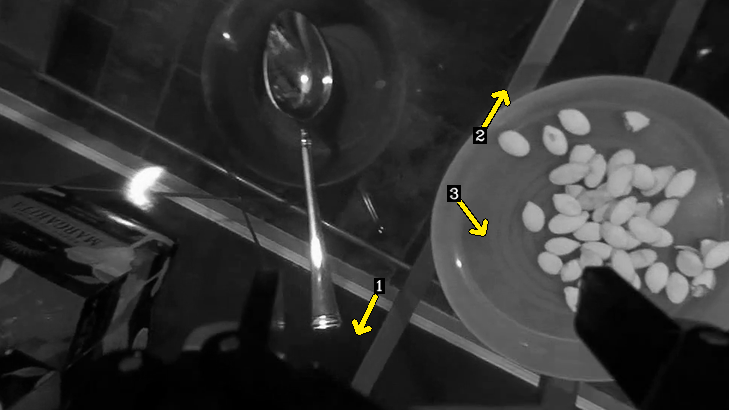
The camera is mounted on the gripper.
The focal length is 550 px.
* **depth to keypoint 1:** 42.5 cm
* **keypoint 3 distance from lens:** 36.6 cm
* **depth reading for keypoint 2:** 37.0 cm
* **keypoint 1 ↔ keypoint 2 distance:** 20.4 cm
